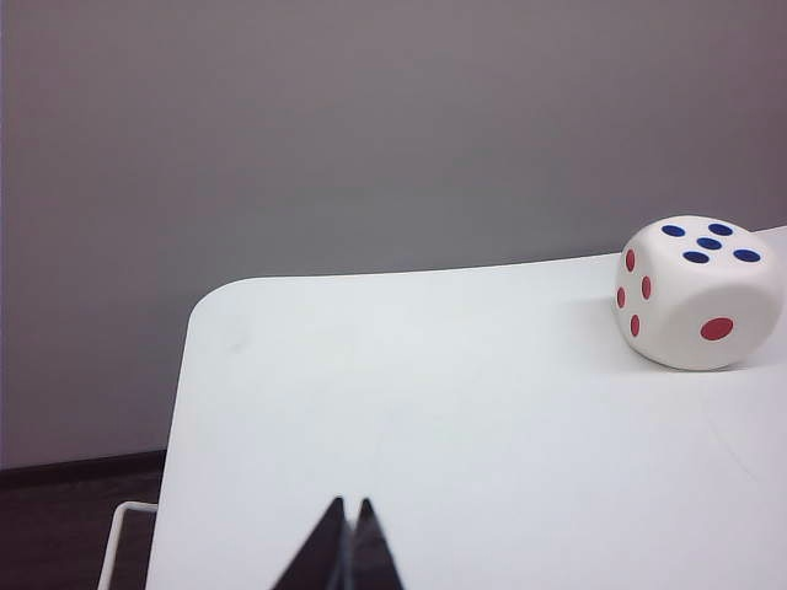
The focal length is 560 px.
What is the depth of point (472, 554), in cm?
29.5
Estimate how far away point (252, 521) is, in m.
0.31
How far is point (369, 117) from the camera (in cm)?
77.5
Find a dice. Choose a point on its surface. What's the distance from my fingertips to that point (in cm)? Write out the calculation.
Where the fingertips would meet: pixel (349, 520), depth ≈ 9.5 cm
Dice: pixel (701, 285), depth ≈ 35.3 cm
Ahead = object depth − fingertip depth = 35.3 − 9.5 = 25.8 cm
Right of the fingertips ≈ 19.7 cm
Down from the fingertips ≈ -4.5 cm
Distance = √(ahead² + right² + down²) = √(25.8² + 19.7² + (-4.5)²) = 32.8 cm
